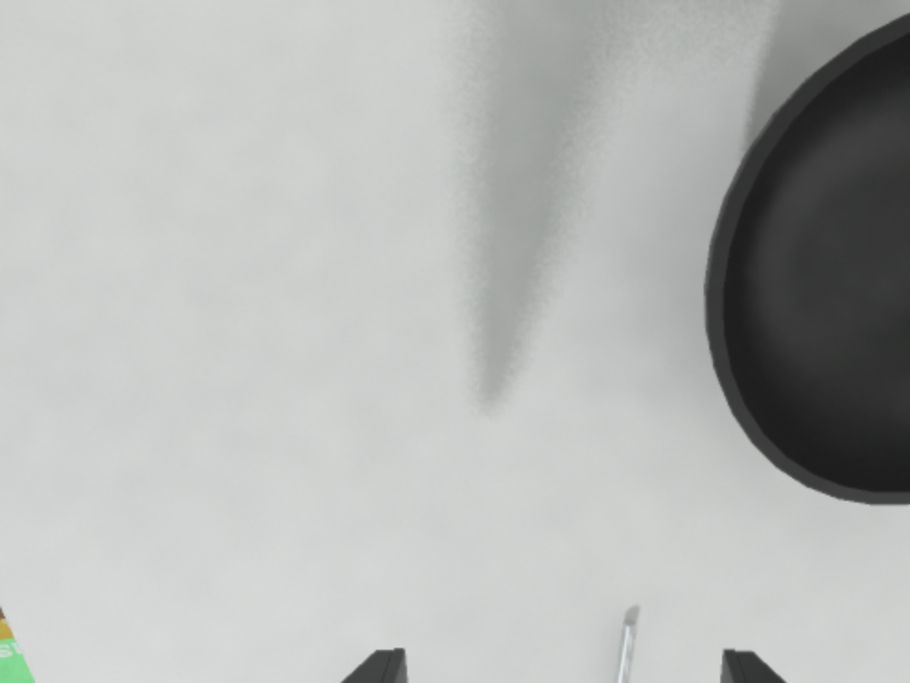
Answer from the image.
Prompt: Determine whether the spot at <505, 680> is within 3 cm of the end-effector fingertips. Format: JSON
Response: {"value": false}

